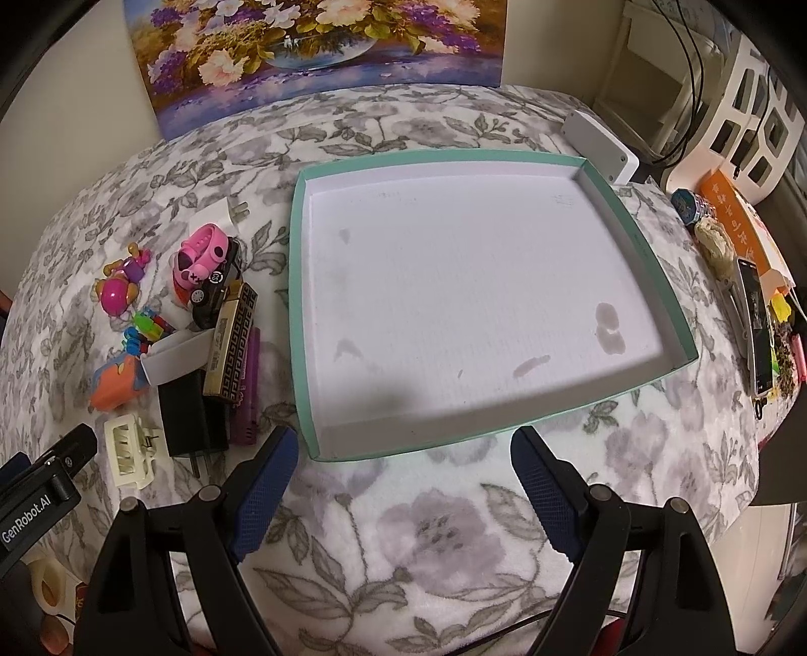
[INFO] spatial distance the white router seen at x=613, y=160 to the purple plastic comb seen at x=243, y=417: 43.7 cm.
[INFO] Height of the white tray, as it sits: 2.0 cm.
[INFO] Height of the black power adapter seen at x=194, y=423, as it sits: 3.0 cm.
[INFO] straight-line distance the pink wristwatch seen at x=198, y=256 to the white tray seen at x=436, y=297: 19.8 cm.
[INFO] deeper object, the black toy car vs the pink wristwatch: The pink wristwatch.
